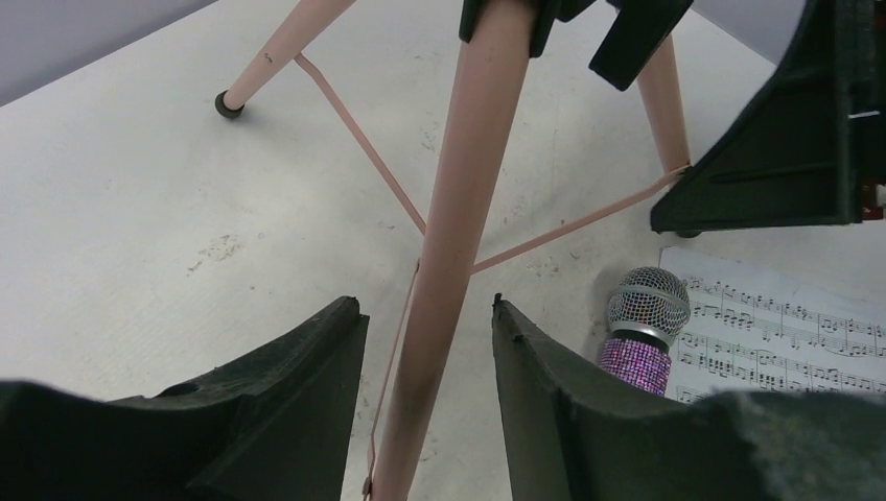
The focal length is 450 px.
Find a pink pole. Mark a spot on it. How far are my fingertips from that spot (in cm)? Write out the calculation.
Where the fingertips would meet: pixel (424, 307), depth ≈ 14.9 cm
Pink pole: pixel (493, 57), depth ≈ 9.0 cm
Forward = object depth − fingertip depth = 9.0 − 14.9 = -5.9 cm
Right of the fingertips ≈ 1.6 cm
Down from the fingertips ≈ -5.6 cm
Total distance = √(forward² + right² + down²) = √((-5.9)² + 1.6² + (-5.6)²) = 8.3 cm
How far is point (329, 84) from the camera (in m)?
0.381
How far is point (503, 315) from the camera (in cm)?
12.1
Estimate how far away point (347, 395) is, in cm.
12.4
